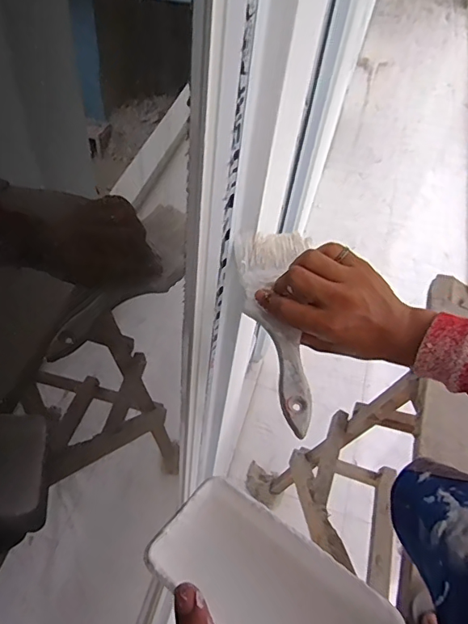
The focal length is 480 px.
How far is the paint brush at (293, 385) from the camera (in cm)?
45.1
